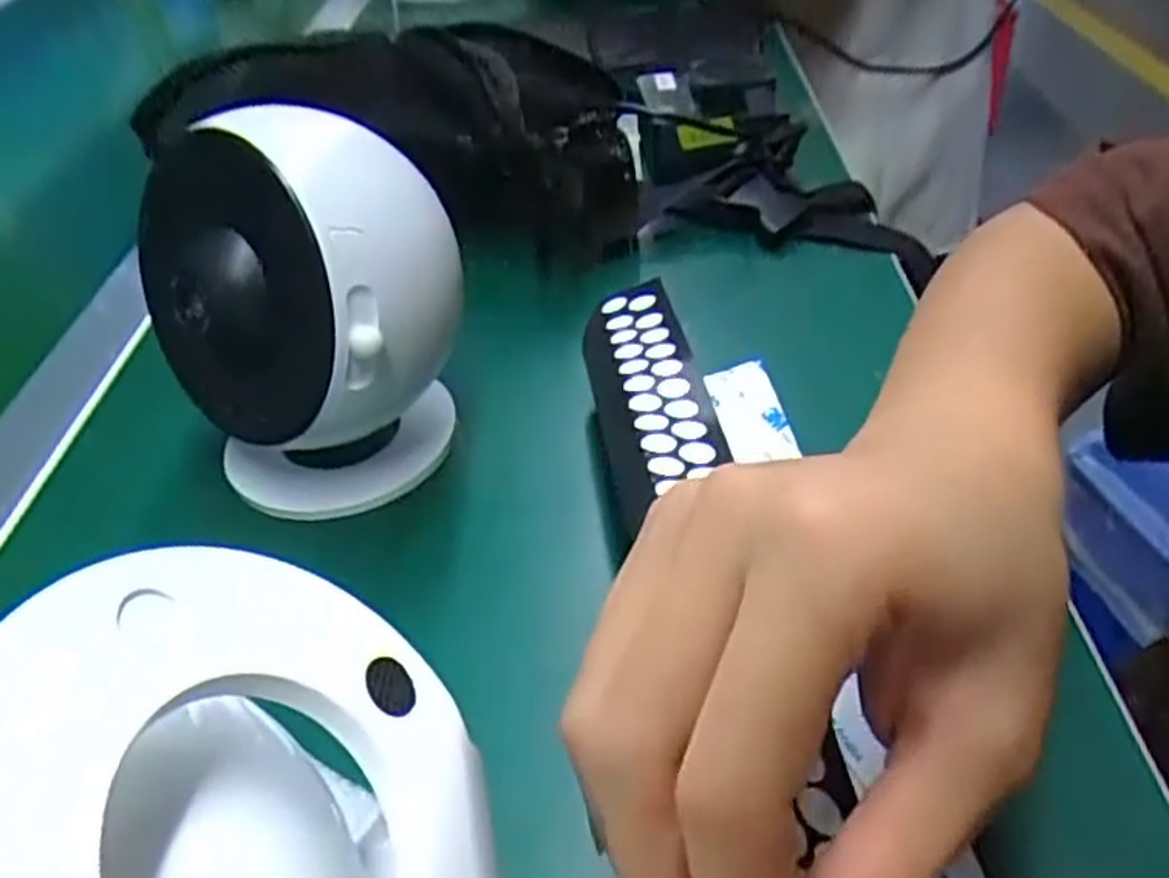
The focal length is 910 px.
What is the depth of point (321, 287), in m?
0.260
